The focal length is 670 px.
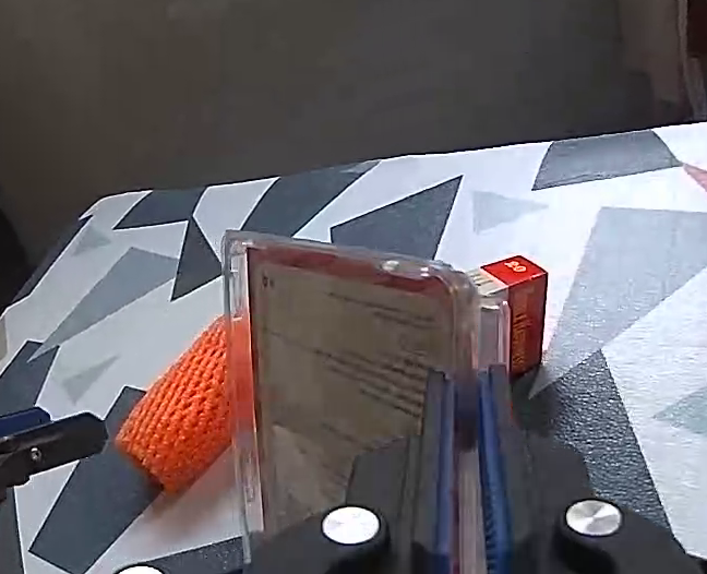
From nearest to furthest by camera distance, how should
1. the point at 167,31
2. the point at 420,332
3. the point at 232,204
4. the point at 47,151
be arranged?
the point at 420,332
the point at 232,204
the point at 167,31
the point at 47,151

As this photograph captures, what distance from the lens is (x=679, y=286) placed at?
340 millimetres

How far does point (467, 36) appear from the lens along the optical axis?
1153mm

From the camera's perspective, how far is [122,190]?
4.159ft

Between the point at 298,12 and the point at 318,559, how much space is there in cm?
115.5

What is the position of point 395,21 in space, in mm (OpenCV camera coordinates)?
(66, -471, 1131)

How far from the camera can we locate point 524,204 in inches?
18.05

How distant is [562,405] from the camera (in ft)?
1.046

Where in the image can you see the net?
[194,402]

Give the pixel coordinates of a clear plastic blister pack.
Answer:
(350, 369)

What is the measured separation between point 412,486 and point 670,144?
434 millimetres

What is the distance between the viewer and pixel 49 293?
64.7cm

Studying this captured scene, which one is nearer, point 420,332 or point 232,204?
point 420,332

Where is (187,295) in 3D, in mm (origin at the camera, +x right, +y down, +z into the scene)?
(-138, 8, 546)

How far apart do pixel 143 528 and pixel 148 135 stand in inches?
38.53

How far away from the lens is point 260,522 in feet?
0.601

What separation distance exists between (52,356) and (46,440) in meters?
0.329

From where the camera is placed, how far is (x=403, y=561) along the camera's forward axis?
3.11 inches

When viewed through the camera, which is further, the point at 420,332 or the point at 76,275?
the point at 76,275
